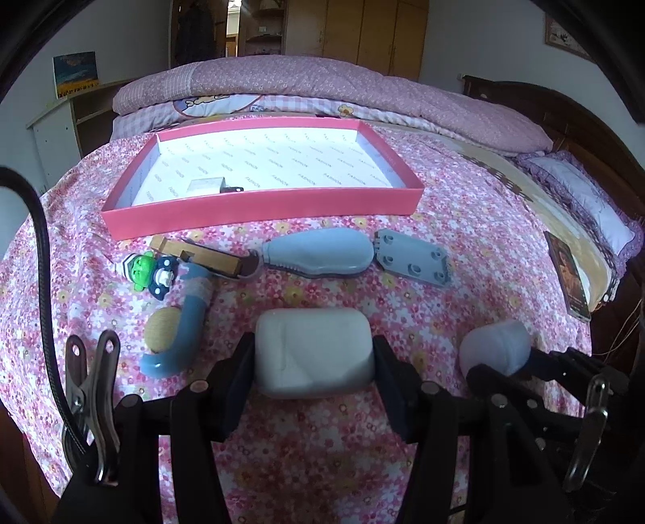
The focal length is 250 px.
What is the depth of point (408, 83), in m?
0.641
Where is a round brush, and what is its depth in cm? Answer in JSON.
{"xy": [162, 330], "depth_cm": 11.8}
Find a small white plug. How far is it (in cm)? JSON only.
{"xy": [209, 186], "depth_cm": 17.1}
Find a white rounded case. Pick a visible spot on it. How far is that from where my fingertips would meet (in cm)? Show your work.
Where the fingertips would meet: pixel (311, 340), depth ≈ 13.1 cm
White rounded case: pixel (314, 350), depth ≈ 10.1 cm
Forward = object depth - fingertip depth = 10.1 - 13.1 = -3.0 cm
Right of the fingertips ≈ 0.1 cm
Down from the fingertips ≈ -0.3 cm
Distance = sqrt(forward^2 + right^2 + down^2) = sqrt((-3.0)^2 + 0.1^2 + (-0.3)^2) = 3.0 cm
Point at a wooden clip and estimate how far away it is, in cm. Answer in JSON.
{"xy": [197, 256], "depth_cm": 15.3}
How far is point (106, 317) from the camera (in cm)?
12.1
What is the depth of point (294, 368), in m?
0.097
